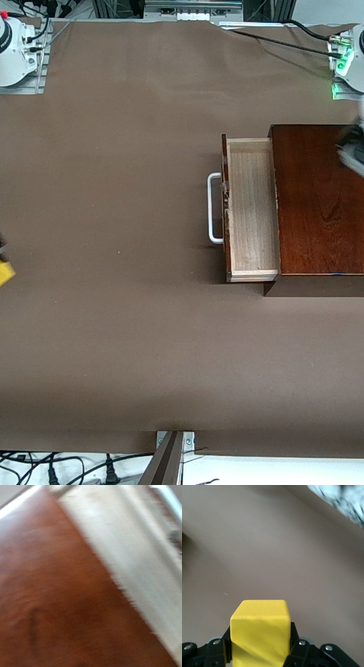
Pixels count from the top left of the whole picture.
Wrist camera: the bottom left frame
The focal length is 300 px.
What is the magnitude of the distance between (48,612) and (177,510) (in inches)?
13.78

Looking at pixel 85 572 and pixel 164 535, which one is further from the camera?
pixel 164 535

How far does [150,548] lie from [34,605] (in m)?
0.209

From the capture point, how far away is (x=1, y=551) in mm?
326

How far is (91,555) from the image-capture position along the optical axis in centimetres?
34.9

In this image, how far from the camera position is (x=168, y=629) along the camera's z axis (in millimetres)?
486

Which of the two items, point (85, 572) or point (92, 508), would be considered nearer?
point (85, 572)

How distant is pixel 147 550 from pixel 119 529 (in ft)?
0.177

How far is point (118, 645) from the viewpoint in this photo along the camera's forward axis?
37.2cm

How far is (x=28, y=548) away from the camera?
33.3cm

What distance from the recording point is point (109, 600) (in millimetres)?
361

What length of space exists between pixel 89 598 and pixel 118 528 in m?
0.139

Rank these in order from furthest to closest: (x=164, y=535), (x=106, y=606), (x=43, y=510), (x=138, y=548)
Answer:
(x=138, y=548) > (x=164, y=535) > (x=106, y=606) > (x=43, y=510)

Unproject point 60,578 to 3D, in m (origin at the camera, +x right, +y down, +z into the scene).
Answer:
(-0.036, 0.003, 0.345)

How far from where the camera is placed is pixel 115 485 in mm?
422

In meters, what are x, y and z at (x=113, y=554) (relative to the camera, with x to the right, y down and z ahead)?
(0.032, -0.033, 0.450)

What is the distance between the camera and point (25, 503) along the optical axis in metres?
0.326

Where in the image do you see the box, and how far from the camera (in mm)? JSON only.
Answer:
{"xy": [32, 641], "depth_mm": 347}

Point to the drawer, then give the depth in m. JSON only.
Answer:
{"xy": [147, 564], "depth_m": 0.463}
